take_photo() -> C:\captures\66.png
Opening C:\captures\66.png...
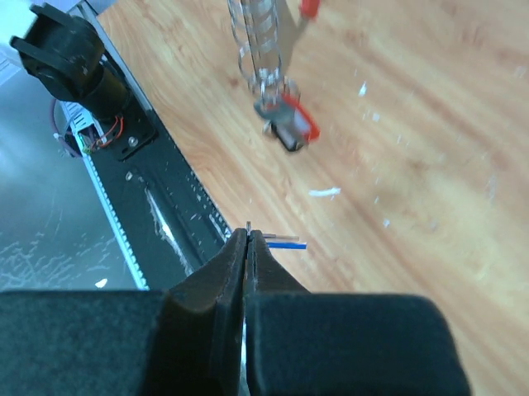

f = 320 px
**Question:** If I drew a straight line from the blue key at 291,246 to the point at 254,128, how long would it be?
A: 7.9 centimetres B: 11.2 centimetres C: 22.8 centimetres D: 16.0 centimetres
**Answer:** D: 16.0 centimetres

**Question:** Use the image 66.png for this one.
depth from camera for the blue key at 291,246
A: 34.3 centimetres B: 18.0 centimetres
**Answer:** A: 34.3 centimetres

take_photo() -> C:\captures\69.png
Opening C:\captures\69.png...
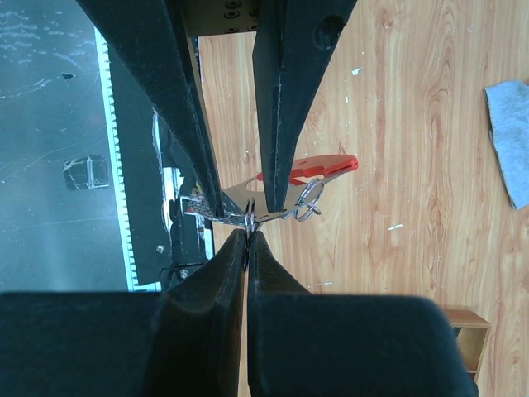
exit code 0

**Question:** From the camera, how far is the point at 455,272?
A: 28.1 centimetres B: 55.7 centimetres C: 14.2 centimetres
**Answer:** B: 55.7 centimetres

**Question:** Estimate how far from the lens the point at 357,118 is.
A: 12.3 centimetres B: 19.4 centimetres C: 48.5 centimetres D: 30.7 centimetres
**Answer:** C: 48.5 centimetres

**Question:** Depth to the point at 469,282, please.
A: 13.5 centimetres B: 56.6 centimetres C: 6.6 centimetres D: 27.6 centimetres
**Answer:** B: 56.6 centimetres

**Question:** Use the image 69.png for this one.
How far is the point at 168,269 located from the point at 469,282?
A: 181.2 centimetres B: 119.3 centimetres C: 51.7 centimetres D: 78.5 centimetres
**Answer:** C: 51.7 centimetres

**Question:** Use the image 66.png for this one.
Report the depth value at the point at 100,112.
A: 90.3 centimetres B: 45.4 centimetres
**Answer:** B: 45.4 centimetres

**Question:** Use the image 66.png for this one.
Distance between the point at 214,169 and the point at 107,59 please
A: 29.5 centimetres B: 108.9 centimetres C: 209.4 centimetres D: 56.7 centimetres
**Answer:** A: 29.5 centimetres

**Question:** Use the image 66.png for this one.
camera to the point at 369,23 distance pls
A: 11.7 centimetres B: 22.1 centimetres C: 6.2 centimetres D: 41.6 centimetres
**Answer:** D: 41.6 centimetres

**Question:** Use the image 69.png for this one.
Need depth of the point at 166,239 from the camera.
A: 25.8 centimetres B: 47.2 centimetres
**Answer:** B: 47.2 centimetres

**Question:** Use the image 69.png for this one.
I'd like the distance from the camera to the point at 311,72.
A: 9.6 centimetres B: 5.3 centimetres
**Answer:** A: 9.6 centimetres

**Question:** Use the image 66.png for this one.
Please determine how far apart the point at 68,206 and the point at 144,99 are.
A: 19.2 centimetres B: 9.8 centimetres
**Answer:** A: 19.2 centimetres

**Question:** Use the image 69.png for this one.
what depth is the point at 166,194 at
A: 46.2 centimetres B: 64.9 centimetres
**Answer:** A: 46.2 centimetres

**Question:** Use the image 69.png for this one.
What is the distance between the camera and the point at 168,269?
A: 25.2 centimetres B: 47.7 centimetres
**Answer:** B: 47.7 centimetres

